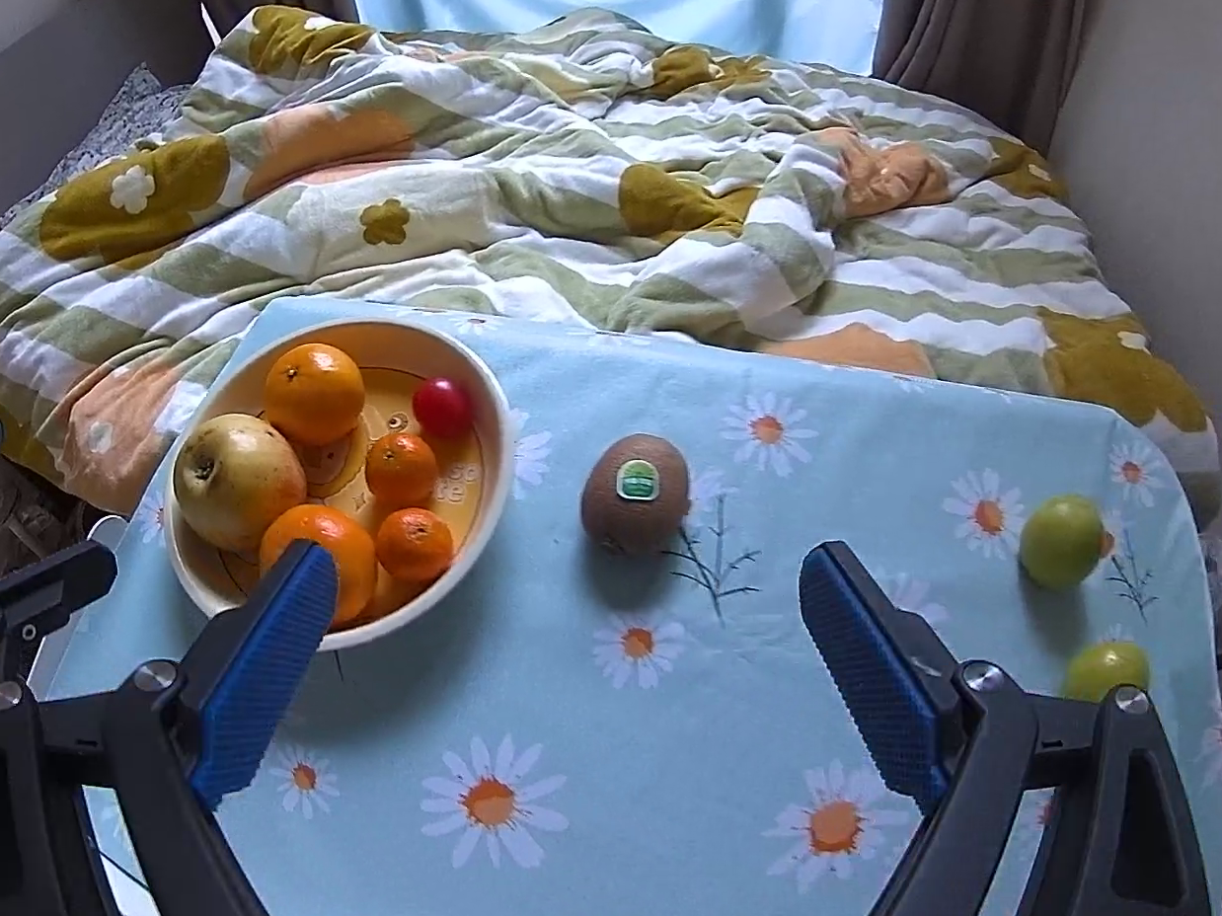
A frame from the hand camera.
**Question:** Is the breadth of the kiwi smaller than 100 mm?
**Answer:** yep

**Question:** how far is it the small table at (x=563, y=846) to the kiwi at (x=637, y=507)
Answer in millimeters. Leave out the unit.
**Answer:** 159

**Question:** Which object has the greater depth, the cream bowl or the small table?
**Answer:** cream bowl

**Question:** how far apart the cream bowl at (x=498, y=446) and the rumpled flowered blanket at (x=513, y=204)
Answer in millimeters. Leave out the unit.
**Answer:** 513

